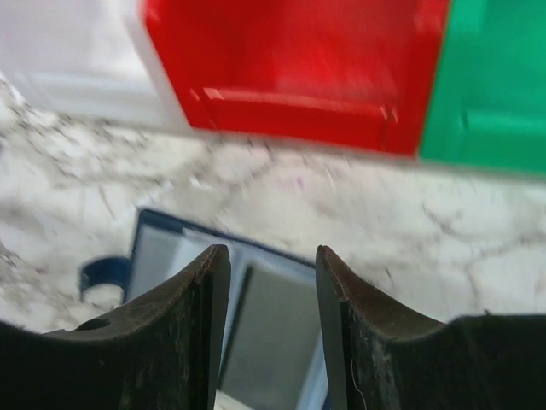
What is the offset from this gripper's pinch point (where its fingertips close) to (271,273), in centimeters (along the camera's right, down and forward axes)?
(0.0, 2.0, 6.7)

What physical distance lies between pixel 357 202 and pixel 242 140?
0.080 m

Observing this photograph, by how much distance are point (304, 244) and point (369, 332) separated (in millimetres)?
158

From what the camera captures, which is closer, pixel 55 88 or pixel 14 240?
pixel 55 88

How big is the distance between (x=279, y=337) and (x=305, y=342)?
1.6 cm

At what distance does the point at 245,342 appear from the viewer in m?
0.224

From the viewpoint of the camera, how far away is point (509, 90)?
7.16 inches

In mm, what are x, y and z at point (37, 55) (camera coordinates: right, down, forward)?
(-144, -91, 229)

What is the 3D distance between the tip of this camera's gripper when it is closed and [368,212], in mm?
81

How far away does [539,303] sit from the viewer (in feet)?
0.590

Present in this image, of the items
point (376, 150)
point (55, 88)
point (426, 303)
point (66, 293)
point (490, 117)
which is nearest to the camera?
point (490, 117)

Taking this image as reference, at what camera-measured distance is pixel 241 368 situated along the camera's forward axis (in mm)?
226

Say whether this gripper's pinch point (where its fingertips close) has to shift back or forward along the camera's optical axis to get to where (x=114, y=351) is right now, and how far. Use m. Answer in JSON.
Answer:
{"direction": "back", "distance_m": 0.099}

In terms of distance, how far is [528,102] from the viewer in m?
0.179

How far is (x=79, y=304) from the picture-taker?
28.2 cm

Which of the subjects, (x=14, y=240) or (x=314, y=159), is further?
(x=14, y=240)

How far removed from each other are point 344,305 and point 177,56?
13.8 centimetres

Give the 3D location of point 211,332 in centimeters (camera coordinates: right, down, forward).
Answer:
(-1.8, 3.8, 11.1)

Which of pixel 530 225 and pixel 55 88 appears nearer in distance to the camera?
pixel 530 225

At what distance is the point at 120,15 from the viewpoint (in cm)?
25.4

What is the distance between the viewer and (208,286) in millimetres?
107

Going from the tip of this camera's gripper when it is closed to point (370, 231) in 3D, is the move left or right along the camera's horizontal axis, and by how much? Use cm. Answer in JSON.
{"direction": "right", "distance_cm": 5.6}

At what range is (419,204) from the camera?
0.648ft

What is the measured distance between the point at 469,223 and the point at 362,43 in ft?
0.370

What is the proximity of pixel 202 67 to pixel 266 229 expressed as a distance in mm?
99

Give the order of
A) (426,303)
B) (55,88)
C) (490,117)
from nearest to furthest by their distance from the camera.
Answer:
(490,117), (426,303), (55,88)

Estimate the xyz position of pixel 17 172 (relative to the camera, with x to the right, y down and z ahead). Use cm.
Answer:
(-20.3, -2.5, 29.8)
